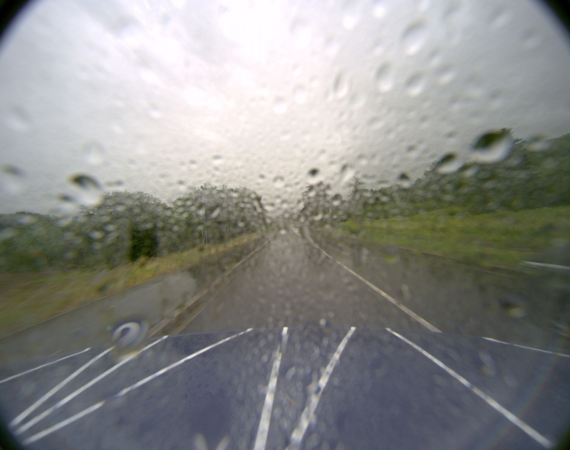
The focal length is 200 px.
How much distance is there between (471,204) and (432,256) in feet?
172

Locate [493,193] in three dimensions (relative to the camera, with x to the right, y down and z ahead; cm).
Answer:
(4290, -688, 4146)

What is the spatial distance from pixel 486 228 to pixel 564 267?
8827 mm

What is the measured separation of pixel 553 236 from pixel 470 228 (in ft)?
13.9

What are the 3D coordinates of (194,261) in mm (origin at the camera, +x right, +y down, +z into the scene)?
(-3932, 1465, 8570)

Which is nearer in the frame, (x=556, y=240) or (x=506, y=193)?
(x=556, y=240)

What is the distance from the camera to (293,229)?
46509mm

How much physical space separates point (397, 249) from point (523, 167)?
165ft

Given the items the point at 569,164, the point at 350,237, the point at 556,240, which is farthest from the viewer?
the point at 569,164

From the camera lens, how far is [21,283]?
25.1m

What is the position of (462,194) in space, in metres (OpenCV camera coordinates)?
(46.11, -8.66, 52.25)

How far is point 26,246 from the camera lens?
1512 inches

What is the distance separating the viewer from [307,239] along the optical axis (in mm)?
18136

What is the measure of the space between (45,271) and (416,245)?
175 ft

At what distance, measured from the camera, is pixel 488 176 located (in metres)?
42.1

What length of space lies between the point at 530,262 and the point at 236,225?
43.7 m

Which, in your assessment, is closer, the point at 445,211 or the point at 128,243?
the point at 128,243

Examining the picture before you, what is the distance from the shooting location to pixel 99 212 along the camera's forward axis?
25.6 metres

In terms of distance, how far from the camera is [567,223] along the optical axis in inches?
347

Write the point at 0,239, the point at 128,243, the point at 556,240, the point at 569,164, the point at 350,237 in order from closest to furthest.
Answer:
the point at 556,240 → the point at 350,237 → the point at 128,243 → the point at 569,164 → the point at 0,239

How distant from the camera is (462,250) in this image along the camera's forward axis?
7809 millimetres

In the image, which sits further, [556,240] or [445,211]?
[445,211]

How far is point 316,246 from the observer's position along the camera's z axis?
13.2 meters
